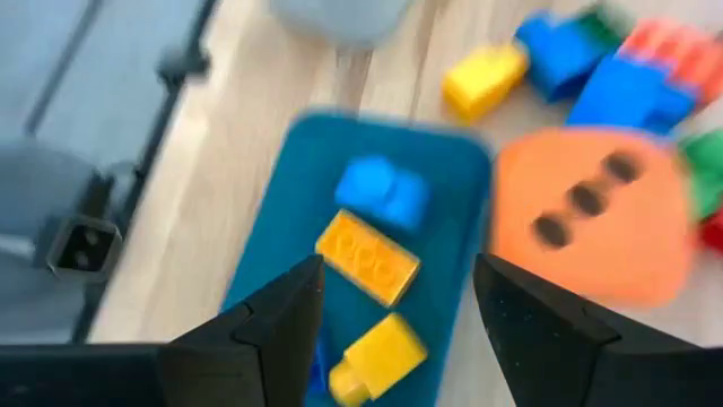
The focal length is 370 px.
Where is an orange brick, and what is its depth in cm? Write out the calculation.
Pixel: (366, 257)
Edges: (326, 228), (406, 286)
Apparent size = sqrt((406 - 326)^2 + (286 - 228)^2) = 99 px
Real size: about 6.5 cm
Distance = focal length * real size / apparent size = 370 * 6.5 / 99 = 24.3 cm
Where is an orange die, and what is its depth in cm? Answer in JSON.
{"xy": [588, 221], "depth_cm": 16.1}
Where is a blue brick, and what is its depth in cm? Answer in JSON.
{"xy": [382, 189], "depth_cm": 21.5}
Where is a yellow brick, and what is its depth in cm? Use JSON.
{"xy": [379, 356], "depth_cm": 20.1}
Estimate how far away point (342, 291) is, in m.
0.254
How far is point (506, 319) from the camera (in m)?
0.085
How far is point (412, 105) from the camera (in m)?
0.289
